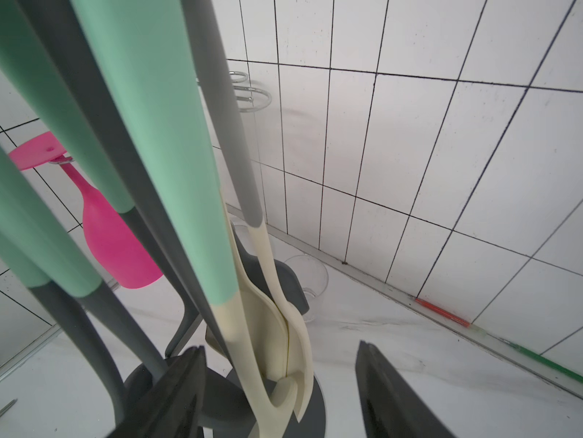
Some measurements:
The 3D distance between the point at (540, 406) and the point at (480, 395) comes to 6.3 cm.
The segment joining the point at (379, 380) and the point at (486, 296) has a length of 36.6 cm.
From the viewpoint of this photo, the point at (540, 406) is 30.6 cm away.
